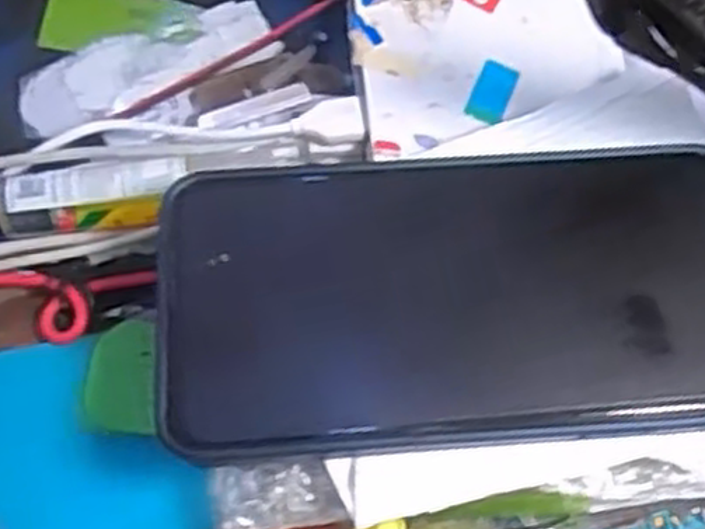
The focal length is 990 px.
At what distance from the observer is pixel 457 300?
0.261m

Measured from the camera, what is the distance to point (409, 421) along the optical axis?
0.252m

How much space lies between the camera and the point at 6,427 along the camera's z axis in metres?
0.306

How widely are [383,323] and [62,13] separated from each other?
182 mm

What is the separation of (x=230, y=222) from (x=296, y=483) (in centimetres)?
7.3

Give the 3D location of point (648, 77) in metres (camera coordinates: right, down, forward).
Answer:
(0.087, -0.055, 0.286)

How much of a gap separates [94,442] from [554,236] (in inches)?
5.91

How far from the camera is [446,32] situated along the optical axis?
32.5cm

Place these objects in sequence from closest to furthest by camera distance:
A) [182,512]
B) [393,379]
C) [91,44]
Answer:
[393,379] → [182,512] → [91,44]

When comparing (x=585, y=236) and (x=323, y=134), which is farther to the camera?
(x=323, y=134)

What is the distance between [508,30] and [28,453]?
198 millimetres

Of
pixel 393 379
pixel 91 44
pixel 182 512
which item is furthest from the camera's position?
pixel 91 44

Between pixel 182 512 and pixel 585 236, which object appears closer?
pixel 585 236

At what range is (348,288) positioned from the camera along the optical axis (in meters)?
0.262

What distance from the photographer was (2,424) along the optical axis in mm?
306

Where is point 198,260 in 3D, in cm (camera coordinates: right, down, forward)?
(-4.0, -0.1, 26.7)

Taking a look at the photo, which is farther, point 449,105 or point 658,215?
point 449,105

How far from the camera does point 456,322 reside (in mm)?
259

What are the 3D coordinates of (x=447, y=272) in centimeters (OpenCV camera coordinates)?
(2.6, 0.2, 26.2)

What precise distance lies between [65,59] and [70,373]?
0.113 meters

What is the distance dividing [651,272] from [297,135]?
120 mm

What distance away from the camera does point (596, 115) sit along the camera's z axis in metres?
0.284

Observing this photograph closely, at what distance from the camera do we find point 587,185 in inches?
10.59
